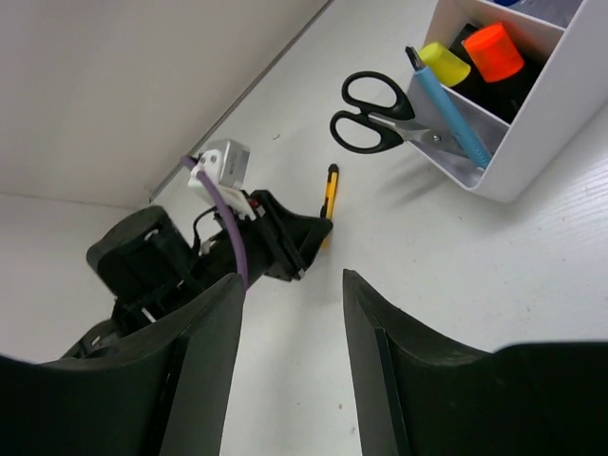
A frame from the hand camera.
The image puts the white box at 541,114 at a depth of 23.2 cm.
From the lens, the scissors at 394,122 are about 30.1 cm away.
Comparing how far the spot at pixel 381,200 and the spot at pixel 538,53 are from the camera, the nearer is the spot at pixel 538,53.
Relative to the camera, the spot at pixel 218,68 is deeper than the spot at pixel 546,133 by 34.6 cm.
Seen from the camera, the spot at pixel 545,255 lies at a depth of 28.6 cm.
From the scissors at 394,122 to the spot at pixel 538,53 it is 10.3 cm.
